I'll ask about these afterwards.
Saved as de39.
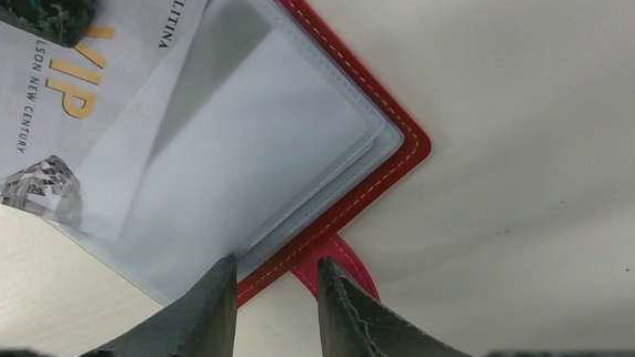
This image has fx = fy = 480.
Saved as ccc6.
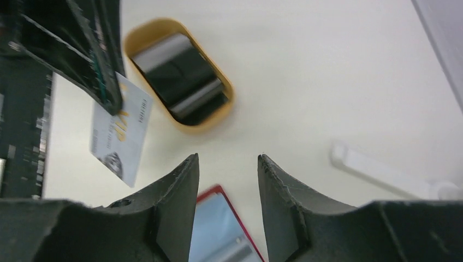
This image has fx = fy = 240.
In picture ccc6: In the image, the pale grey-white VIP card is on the left.
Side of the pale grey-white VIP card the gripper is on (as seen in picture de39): right
